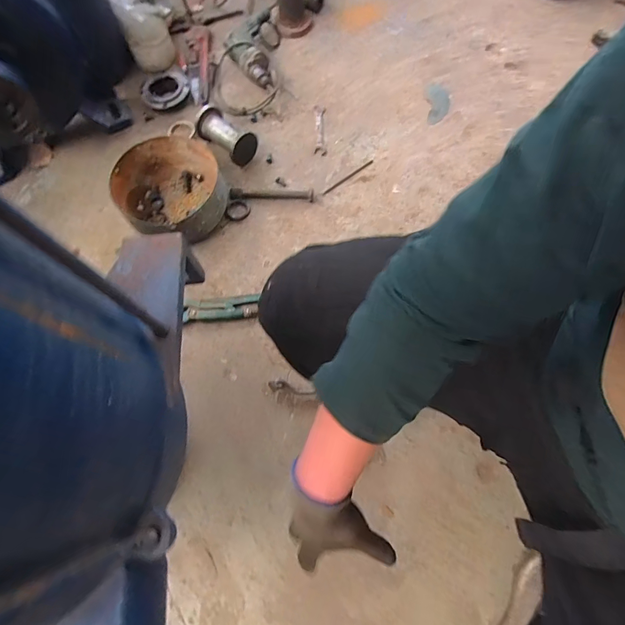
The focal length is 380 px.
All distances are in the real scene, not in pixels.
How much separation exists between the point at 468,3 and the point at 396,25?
0.777ft

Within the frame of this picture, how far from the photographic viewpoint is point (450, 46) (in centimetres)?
113.1

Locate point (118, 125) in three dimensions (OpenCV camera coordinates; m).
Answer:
(-0.539, -0.519, 1.043)

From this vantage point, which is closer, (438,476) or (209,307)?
(438,476)

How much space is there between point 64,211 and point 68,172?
13.2 cm

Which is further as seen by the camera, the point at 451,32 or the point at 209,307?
the point at 451,32

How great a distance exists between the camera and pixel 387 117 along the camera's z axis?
1.06 m

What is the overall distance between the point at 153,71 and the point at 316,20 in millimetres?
524

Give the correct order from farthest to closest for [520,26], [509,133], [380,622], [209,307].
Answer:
[520,26] > [509,133] > [209,307] > [380,622]

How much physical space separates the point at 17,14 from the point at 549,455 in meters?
1.21

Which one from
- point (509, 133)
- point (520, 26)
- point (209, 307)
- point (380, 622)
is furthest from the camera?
point (520, 26)

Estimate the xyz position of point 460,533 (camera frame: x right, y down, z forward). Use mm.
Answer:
(282, 421, 716)

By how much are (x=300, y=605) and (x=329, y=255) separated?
2.134 ft

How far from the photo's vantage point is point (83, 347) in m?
0.29

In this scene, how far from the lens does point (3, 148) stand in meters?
1.01

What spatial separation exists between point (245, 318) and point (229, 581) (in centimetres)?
51.5

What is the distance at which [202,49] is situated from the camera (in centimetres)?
114.1

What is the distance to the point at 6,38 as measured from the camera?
2.587ft

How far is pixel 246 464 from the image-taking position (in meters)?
0.77

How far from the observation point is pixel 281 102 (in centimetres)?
108.0

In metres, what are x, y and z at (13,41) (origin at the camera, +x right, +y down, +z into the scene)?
(-0.639, -0.578, 0.802)

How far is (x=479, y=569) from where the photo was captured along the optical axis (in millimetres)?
691

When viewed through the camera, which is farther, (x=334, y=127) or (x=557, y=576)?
(x=334, y=127)
